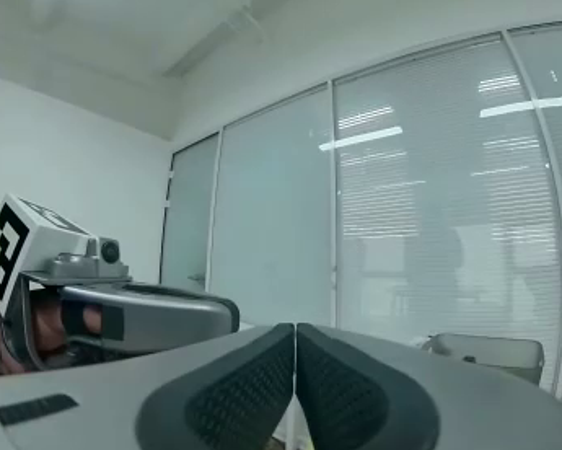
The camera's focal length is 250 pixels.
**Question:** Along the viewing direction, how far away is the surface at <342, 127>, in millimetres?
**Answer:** 1398 millimetres

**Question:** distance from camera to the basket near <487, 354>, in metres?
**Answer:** 0.641 metres

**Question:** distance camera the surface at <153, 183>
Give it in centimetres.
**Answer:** 255.4 centimetres

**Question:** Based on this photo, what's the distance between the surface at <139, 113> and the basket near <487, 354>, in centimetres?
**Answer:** 335.8 centimetres

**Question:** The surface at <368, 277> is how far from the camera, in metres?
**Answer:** 1.212 metres

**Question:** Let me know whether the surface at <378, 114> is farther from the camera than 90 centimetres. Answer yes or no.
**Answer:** yes

